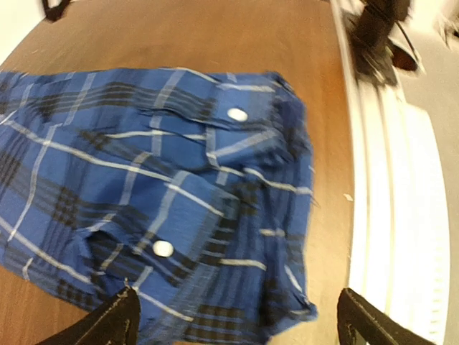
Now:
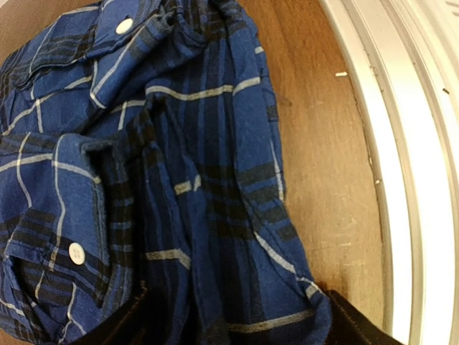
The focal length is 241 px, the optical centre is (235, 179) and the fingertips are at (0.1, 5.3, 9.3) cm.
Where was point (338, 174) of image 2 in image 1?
[330, 247]
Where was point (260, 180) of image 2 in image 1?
[296, 241]
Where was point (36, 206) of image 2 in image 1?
[132, 205]
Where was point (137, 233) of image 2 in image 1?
[224, 249]
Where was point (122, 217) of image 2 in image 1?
[220, 237]
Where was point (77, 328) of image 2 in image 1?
[144, 298]
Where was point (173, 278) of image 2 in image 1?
[244, 276]
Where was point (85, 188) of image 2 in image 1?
[200, 213]
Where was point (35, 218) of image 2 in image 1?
[131, 213]
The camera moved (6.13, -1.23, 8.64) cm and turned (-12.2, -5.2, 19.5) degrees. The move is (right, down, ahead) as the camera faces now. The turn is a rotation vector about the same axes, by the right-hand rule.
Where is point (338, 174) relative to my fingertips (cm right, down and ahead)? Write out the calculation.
In image 1: (330, 247)
Lens distortion: too large to triangulate
Depth ≈ 10.0 cm
Right of the camera ≈ 4.5 cm
Down from the camera ≈ -0.2 cm
From the fingertips = (right, down, depth) - fingertips = (4.5, -0.2, 10.0) - (0.1, 5.3, 9.3) = (4.4, -5.5, 0.7) cm
Would closing now pinch that exact spot? no
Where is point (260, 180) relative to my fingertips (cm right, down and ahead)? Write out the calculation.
In image 1: (296, 241)
Lens distortion: small
With the camera's turn undone = (296, 241) rotated by (12.2, 5.2, -19.5) degrees = (327, 163)
Disparity in x = 327 - 260 = 67 px
Pixels from centre = 327 - 235 = 92 px
Depth = (focal length × move right - pixels from centre × move ahead) / disparity = (241 × 6.13 - 92 × 8.64) / 67 = (1477.33 - 794.88) / 67 = 682.45 / 67 = 10.2 cm
Right of the camera = (x - centre x) × depth / focal length = (260 - 235) × 10.2 / 241 = 1.1 cm
Down from the camera = (y - centre y) × depth / focal length = (180 - 179) × 10.2 / 241 = 0.0 cm
From the fingertips = (right, down, depth) - fingertips = (1.1, 0.0, 10.2) - (0.1, 5.3, 9.3) = (1.0, -5.3, 0.9) cm
Would closing now pinch that exact spot? no
